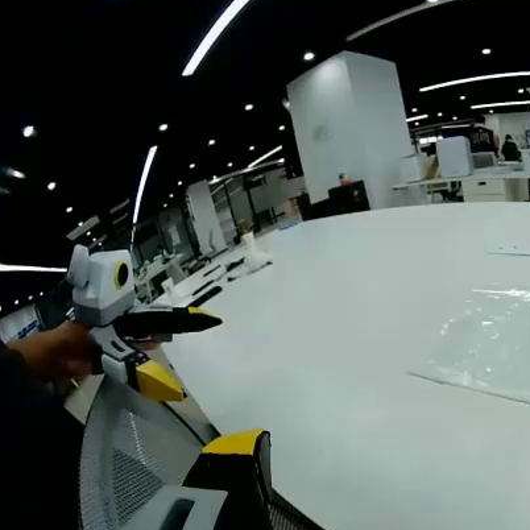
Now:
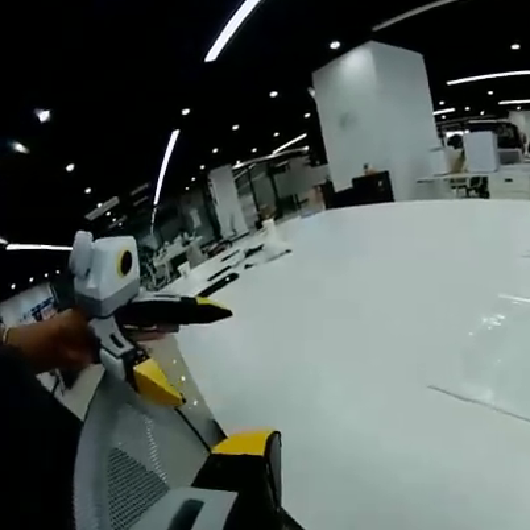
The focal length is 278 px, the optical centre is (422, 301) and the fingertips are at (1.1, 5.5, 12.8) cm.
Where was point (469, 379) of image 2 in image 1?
[448, 366]
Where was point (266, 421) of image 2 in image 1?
[258, 421]
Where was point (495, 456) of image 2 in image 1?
[477, 432]
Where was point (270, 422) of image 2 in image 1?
[261, 422]
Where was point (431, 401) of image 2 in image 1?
[413, 388]
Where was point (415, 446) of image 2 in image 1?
[401, 428]
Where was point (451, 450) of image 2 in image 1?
[435, 429]
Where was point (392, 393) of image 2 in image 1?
[375, 383]
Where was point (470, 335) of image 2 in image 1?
[445, 327]
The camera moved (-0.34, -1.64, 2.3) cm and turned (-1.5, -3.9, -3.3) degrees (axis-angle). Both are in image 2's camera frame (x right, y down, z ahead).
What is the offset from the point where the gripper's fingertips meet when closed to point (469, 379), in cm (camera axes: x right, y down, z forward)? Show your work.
In image 1: (448, 366)
Lens distortion: too large to triangulate
Depth by eye: about 29.0 cm
Right of the camera: about 5.2 cm
Down from the camera: about 8.5 cm
From the fingertips = (right, down, depth) - fingertips = (5.2, 8.5, 29.0) - (1.1, 5.5, 12.8) = (4.1, 3.0, 16.2) cm
Between the fingers? no
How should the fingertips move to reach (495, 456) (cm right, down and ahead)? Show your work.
In image 1: (477, 432)
Lens distortion: too large to triangulate
Depth by eye: about 20.5 cm
Right of the camera: about 6.2 cm
Down from the camera: about 13.2 cm
From the fingertips = (right, down, depth) - fingertips = (6.2, 13.2, 20.5) - (1.1, 5.5, 12.8) = (5.1, 7.7, 7.7) cm
Between the fingers? no
